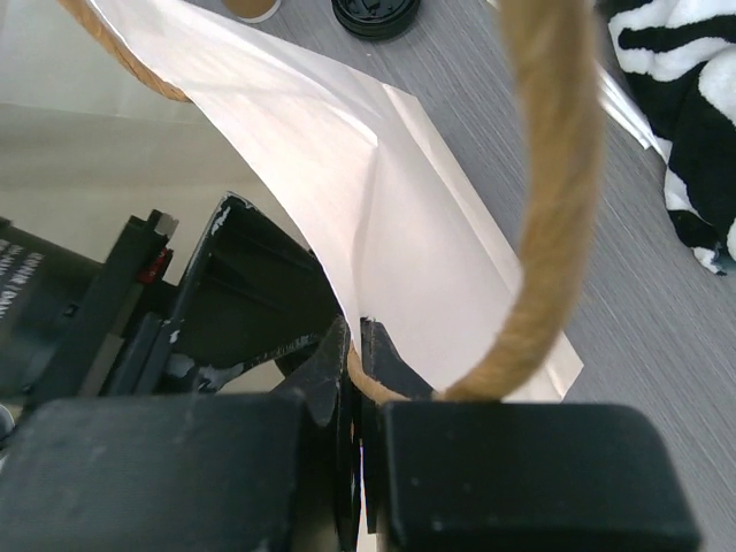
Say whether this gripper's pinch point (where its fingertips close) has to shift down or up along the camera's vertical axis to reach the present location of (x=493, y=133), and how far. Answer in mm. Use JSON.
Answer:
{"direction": "up", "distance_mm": 155}

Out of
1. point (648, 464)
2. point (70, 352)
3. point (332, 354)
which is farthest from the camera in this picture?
point (70, 352)

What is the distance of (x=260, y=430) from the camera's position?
0.03 metres

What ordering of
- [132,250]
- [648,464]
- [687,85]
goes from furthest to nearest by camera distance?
[687,85]
[132,250]
[648,464]

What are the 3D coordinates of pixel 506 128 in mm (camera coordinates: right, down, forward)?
(132, -142, 432)

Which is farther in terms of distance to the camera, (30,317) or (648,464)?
(30,317)

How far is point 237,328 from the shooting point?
0.541 ft

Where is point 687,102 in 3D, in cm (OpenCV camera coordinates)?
(24.5, -13.3, 34.4)

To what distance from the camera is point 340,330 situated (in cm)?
12.8

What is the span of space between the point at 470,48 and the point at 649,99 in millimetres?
171

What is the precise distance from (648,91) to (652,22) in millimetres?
51

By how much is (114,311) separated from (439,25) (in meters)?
0.43

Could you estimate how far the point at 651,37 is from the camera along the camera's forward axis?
33.8 centimetres

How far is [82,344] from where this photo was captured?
5.40 inches

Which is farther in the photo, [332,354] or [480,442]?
[332,354]

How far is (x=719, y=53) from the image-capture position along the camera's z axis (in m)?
0.31

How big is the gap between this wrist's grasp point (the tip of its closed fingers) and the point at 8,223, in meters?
0.13

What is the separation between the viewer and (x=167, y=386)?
0.455 feet

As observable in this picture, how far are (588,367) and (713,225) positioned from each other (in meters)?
0.15

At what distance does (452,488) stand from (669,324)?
0.45 metres

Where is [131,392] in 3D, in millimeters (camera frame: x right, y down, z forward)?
(-68, 33, 127)

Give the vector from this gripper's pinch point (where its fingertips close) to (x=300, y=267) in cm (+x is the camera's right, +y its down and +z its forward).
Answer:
(-2.6, -2.1, 3.7)

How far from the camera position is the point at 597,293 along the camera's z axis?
0.41 metres

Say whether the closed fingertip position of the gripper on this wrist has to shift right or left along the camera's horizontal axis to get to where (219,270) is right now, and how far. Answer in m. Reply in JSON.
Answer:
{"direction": "left", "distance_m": 0.052}

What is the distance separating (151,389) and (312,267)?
3.15 inches

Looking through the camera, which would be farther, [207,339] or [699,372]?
[699,372]

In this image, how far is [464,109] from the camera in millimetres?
442
